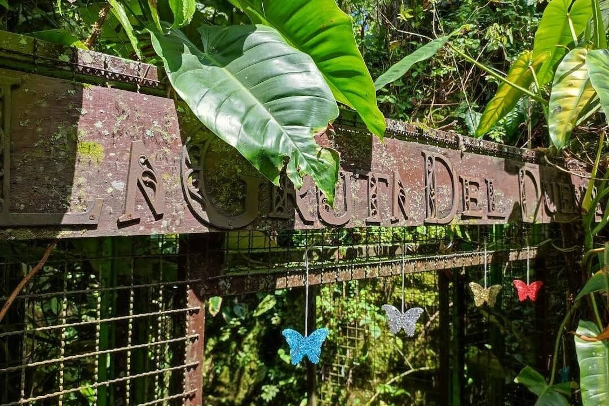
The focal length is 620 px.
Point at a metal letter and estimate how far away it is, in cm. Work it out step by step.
Pixel: (145, 184)
Opposite edges: (138, 219), (140, 141)
Size in the image = √((140 − 138)² + (219 − 141)²) = 78 px
True size ≈ 13.0 cm
Distance = focal length × true size / size in the image = 620 × 13.0 / 78 = 103.3 cm
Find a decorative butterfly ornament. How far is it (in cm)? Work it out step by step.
Pixel: (305, 340)
Opposite edges: (299, 362), (307, 249)
Size in the image = √((307 − 299)² + (362 − 249)²) = 113 px
True size ≈ 22.7 cm
Distance = focal length × true size / size in the image = 620 × 22.7 / 113 = 124.5 cm
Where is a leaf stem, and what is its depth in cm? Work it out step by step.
Pixel: (498, 75)
Opposite edges: (448, 45), (547, 105)
Size in the image = √((547 − 448)² + (105 − 45)²) = 116 px
True size ≈ 33.0 cm
Distance = focal length × true size / size in the image = 620 × 33.0 / 116 = 176.4 cm
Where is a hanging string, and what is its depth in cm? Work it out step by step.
Pixel: (307, 290)
Opposite edges: (305, 245), (307, 335)
Size in the image = √((307 − 305)² + (335 − 245)²) = 90 px
True size ≈ 19.2 cm
Distance = focal length × true size / size in the image = 620 × 19.2 / 90 = 132.3 cm
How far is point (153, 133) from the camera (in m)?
1.06
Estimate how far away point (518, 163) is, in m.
1.91
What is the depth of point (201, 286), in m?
1.19
